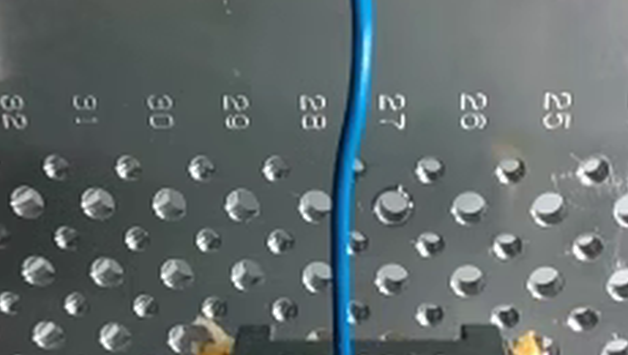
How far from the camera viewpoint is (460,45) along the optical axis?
199 mm

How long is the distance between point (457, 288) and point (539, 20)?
0.071m

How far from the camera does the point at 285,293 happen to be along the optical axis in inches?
8.78

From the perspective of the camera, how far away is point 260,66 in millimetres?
209

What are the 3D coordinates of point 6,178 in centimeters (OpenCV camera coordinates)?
(-8.3, 0.1, 22.9)

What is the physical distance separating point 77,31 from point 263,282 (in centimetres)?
8.0

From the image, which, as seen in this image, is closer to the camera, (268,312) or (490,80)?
(490,80)

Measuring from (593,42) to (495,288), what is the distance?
66 millimetres

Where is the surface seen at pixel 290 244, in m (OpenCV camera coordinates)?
(-0.006, 0.018, 0.220)

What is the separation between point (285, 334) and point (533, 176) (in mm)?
80

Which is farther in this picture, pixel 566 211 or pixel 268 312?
pixel 268 312

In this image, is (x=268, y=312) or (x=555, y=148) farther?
(x=268, y=312)

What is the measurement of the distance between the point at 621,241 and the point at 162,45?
125 millimetres

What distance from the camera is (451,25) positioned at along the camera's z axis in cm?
19.8

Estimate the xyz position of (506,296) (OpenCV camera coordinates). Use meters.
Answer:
(0.051, 0.031, 0.213)

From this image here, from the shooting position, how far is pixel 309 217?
8.54 inches

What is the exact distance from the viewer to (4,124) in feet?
0.736

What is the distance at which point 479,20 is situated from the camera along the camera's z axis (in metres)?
0.197

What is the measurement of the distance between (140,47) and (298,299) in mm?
77

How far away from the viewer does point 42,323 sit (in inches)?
9.41

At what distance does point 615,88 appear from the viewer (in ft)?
0.641
